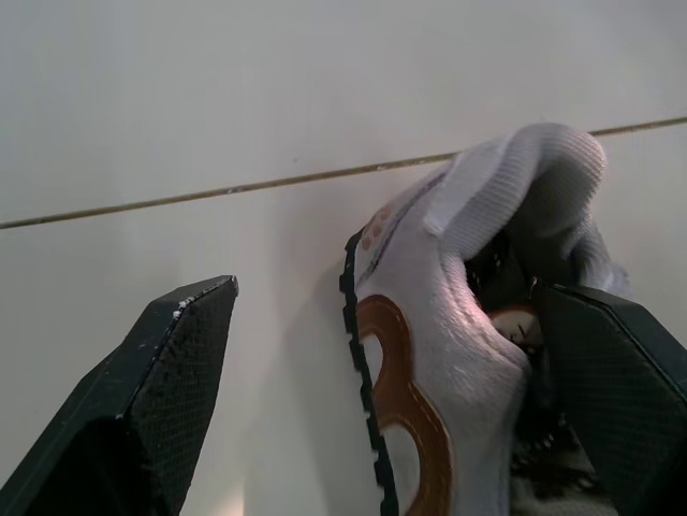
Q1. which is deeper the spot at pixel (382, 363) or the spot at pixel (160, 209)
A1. The spot at pixel (160, 209)

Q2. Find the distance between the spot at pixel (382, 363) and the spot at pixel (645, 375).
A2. About 2.1 in

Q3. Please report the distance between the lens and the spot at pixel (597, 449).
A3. About 3.0 in

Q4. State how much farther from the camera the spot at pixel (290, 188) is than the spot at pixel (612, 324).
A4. About 3.6 in

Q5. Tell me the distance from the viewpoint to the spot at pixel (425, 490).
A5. About 3.5 in

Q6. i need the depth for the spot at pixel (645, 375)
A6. About 2.6 in

